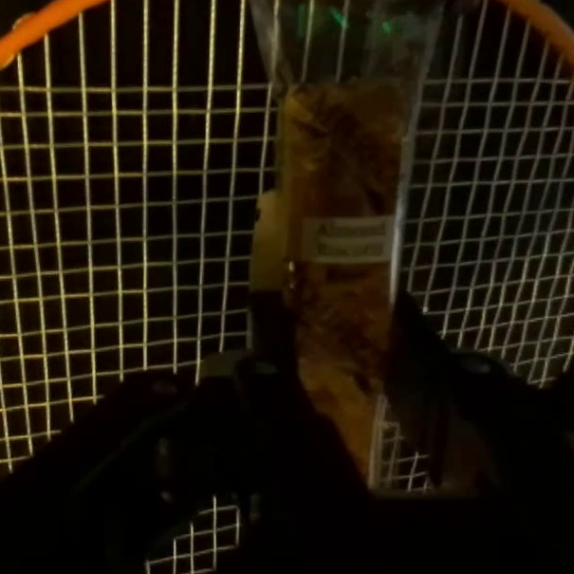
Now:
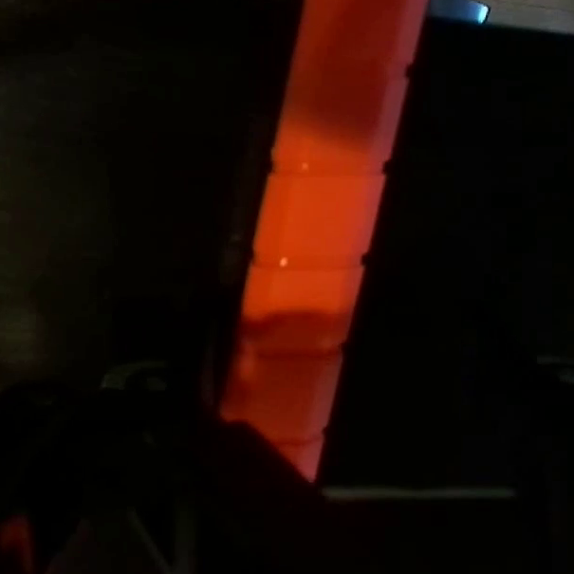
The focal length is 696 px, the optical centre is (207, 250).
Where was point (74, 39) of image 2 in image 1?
out of view
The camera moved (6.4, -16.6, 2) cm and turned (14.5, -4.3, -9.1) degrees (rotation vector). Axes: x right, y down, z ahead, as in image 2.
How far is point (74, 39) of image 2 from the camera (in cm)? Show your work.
Same point in image 1: out of view, so can't triangulate
Depth ≈ 14.7 cm
